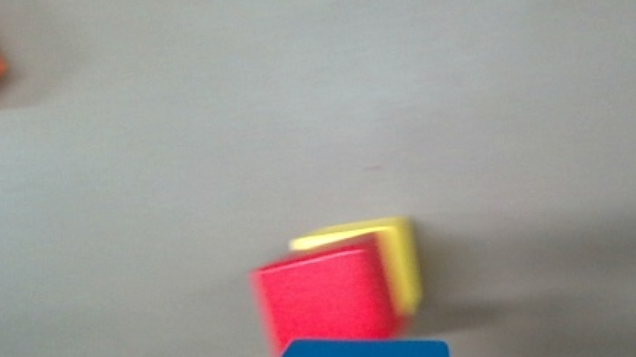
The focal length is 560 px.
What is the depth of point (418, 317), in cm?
33.0
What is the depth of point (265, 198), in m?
0.333
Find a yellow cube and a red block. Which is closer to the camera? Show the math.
Yellow cube: pixel (394, 230), depth: about 30.8 cm
Red block: pixel (327, 293), depth: about 23.4 cm
Compare the depths: 23.4 < 30.8
Closer: red block
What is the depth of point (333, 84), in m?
0.315
